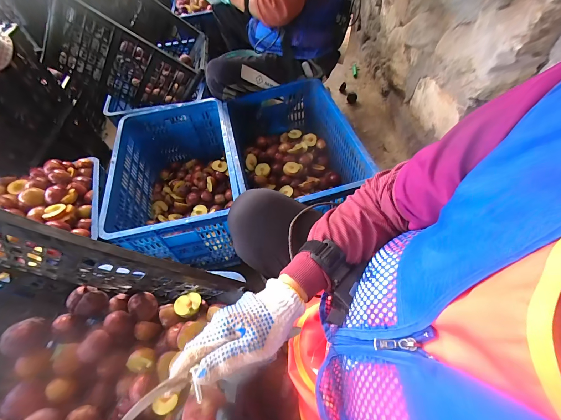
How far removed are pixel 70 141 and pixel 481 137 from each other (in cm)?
135.2

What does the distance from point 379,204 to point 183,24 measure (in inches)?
48.52

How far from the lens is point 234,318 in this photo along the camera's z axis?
28.5 centimetres

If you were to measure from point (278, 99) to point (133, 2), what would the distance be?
27.11 inches

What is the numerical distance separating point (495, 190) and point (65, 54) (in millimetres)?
1264

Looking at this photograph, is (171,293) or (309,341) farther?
(171,293)

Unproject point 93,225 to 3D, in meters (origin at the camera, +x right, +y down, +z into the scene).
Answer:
(-0.488, 0.041, 0.710)

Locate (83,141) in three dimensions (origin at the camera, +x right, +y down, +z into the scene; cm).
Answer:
(-83.1, -29.0, 114.8)

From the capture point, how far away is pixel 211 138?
3.788ft

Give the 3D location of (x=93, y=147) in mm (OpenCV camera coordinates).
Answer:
(-823, -274, 1195)

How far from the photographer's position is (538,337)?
135 mm

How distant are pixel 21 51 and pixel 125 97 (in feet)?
1.016

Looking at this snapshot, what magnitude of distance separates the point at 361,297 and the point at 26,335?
1.871ft

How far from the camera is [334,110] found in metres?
0.916

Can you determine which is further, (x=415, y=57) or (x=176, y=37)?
(x=176, y=37)

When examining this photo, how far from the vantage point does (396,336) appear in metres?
0.234

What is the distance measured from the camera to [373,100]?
138.9 centimetres

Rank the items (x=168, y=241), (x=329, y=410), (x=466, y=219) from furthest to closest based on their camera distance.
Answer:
1. (x=168, y=241)
2. (x=329, y=410)
3. (x=466, y=219)

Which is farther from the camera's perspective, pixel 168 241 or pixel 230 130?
pixel 230 130

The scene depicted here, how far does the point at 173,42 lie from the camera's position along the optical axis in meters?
1.260

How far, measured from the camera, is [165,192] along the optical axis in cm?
105.3

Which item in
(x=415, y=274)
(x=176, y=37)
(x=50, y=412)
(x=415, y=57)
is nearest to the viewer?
(x=415, y=274)

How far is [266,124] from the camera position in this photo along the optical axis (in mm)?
1158
